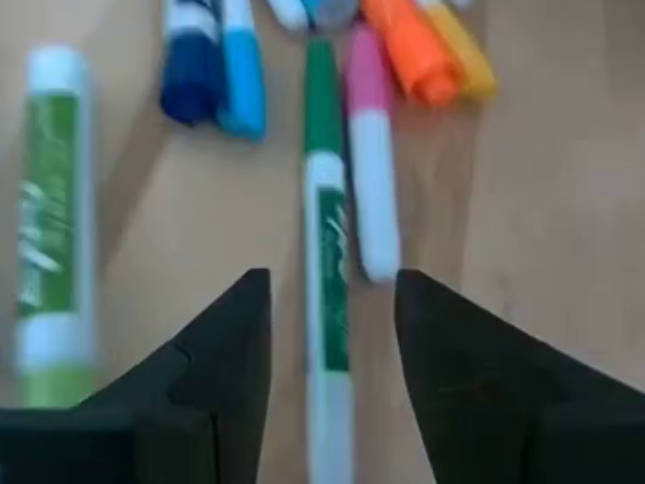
**Question:** From the camera's angle, does the green marker at pixel (327, 294) head right if it's pushed away from the lime marker at pixel (52, 223)?
A. no
B. yes
**Answer:** B

**Question:** Scanning the photo from top to bottom, do you reach the green marker at pixel (327, 294) before the pink-and-white marker at pixel (370, 172)?
A. no
B. yes
**Answer:** A

**Question:** An arm moving in from the image's left side grabs the first object it reaches horizontally. Which is it, the pink-and-white marker at pixel (370, 172) or the lime marker at pixel (52, 223)?
A. the pink-and-white marker
B. the lime marker
**Answer:** B

